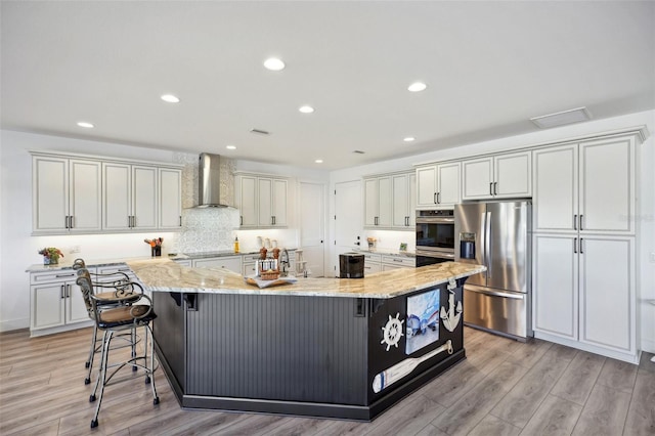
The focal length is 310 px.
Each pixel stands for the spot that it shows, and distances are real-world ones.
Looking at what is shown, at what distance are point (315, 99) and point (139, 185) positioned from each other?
11.1 ft

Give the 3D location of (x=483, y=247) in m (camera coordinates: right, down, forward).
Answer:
(2.08, 0.39, 4.18)

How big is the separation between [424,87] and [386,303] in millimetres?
1887

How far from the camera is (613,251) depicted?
3332 mm

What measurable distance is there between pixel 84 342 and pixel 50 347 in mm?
317

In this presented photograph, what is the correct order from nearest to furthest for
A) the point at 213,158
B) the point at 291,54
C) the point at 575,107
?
the point at 291,54, the point at 575,107, the point at 213,158

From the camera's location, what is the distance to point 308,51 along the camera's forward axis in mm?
2174

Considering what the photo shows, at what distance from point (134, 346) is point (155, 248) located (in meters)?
2.32

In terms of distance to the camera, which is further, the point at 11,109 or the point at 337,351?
the point at 11,109

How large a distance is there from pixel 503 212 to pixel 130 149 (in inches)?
220

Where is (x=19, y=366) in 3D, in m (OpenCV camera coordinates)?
(-3.15, 1.53, 3.22)

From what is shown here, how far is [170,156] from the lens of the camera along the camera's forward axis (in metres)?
5.42

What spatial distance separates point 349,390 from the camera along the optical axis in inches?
94.3

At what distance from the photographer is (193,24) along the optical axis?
187 cm

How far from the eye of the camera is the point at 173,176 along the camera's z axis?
518 centimetres

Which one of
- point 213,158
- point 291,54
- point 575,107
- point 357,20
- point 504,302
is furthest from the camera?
point 213,158

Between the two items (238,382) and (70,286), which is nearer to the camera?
(238,382)

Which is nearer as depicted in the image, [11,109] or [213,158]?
[11,109]

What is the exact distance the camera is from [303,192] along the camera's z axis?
23.6 ft

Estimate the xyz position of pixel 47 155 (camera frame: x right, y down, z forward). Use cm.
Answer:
(-371, -83, 416)

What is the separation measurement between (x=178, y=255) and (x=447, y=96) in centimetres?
465

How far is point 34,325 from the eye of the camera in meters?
3.99

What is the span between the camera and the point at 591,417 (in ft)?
7.96
